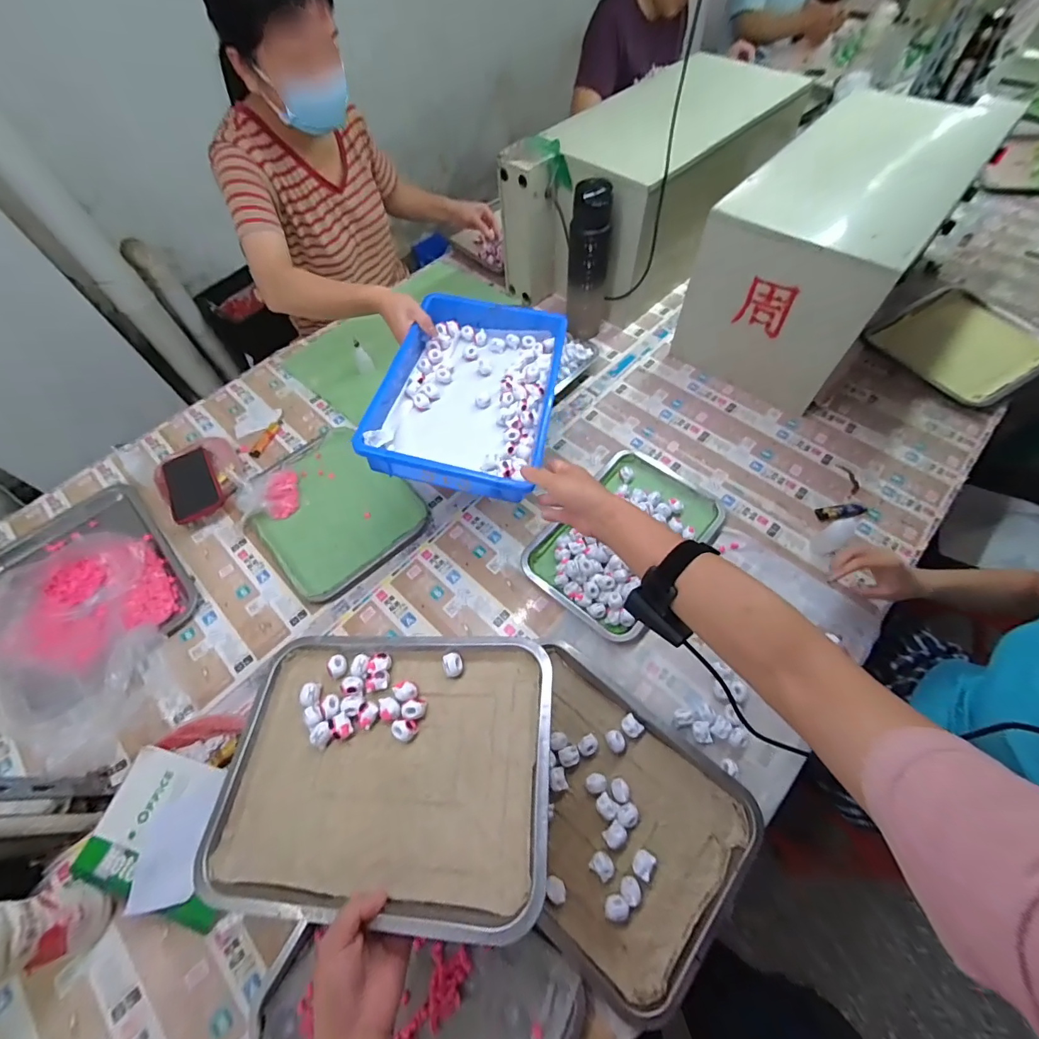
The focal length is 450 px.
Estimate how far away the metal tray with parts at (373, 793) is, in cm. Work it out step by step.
Opposite edges: (196, 859), (546, 857)
True span: about 36.8 cm
Span in pixels = sqrt((546 - 196)^2 + (859 - 857)^2) = 350 px
Distance from the camera = focal length * true span / span in pixels = 450 * 36.8 / 350 = 47.3 cm
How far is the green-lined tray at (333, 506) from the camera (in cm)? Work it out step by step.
Opposite edges: (285, 581), (409, 485)
True span: about 27.1 cm
Span in pixels = sqrt((409 - 285)^2 + (581 - 485)^2) = 157 px
Distance from the camera = focal length * true span / span in pixels = 450 * 27.1 / 157 = 77.7 cm
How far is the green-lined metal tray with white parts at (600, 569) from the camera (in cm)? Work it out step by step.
Opposite edges: (676, 474), (567, 609)
True span: about 28.1 cm
Span in pixels = sqrt((676 - 567)^2 + (609 - 474)^2) = 174 px
Distance from the camera = focal length * true span / span in pixels = 450 * 28.1 / 174 = 72.7 cm
